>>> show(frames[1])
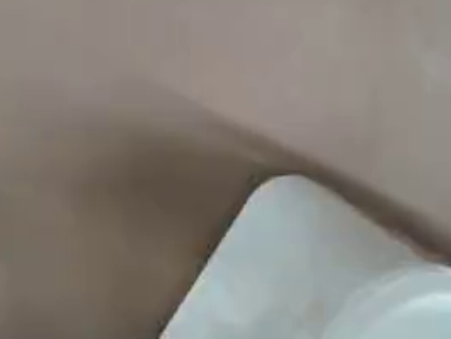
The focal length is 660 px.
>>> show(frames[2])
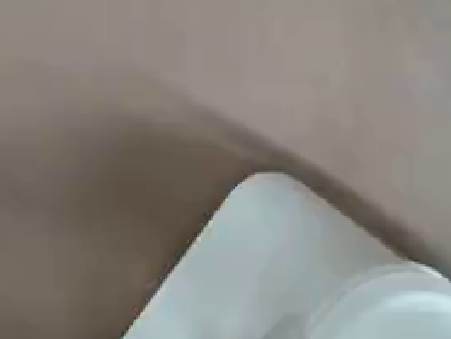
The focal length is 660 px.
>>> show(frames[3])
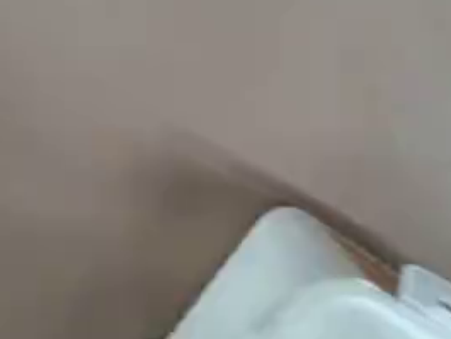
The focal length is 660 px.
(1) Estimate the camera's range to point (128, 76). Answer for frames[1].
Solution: 226 millimetres
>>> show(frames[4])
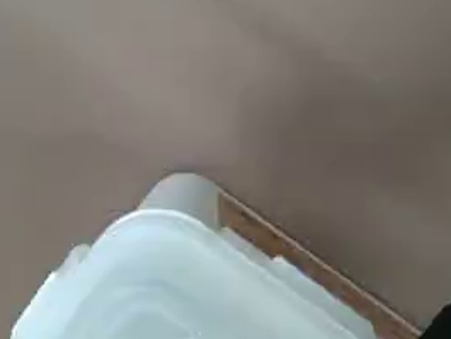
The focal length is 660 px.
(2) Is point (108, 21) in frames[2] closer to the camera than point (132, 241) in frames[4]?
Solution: no
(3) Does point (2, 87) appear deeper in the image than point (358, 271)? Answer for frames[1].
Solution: yes
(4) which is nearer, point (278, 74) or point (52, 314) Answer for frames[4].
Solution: point (52, 314)
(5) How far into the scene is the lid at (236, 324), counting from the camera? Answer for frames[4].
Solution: 164 millimetres
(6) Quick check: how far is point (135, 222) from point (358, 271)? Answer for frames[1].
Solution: 102 millimetres
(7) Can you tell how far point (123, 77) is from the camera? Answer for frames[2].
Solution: 223 millimetres
